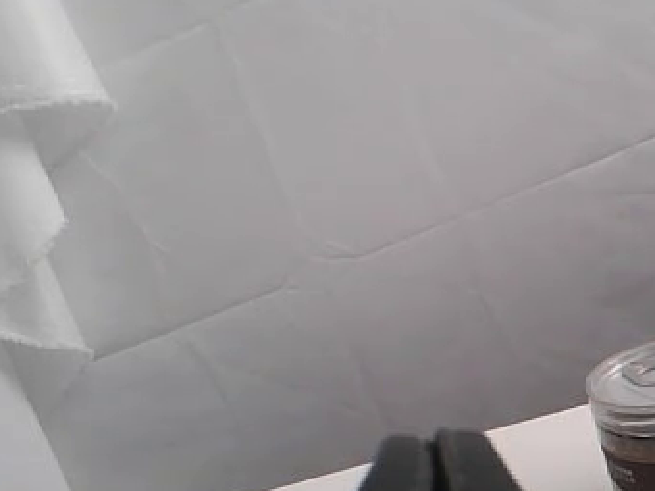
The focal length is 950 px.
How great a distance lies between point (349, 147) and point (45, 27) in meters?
0.241

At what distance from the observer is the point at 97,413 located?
2.904 ft

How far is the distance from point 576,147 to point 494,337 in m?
0.185

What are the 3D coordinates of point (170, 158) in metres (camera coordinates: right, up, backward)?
(-0.127, 0.070, -0.798)

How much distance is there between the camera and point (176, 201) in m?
0.810

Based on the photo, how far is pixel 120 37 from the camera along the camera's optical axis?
763mm

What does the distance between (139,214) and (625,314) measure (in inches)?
16.91

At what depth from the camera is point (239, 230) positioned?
81.7 centimetres

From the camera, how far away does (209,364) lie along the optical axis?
0.865 m

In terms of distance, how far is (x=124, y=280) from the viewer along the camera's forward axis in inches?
33.11

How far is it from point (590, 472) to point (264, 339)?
0.370m

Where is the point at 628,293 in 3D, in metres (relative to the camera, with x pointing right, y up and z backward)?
(0.266, -0.042, -0.815)

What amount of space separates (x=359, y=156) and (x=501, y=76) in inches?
5.24

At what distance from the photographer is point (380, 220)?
80.5 cm

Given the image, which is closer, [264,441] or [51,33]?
[51,33]

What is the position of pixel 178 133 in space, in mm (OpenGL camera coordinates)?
(-119, 90, -791)

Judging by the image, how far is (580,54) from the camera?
29.44 inches

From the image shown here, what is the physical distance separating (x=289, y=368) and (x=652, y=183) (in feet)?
1.171

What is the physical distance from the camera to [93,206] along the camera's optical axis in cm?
81.6
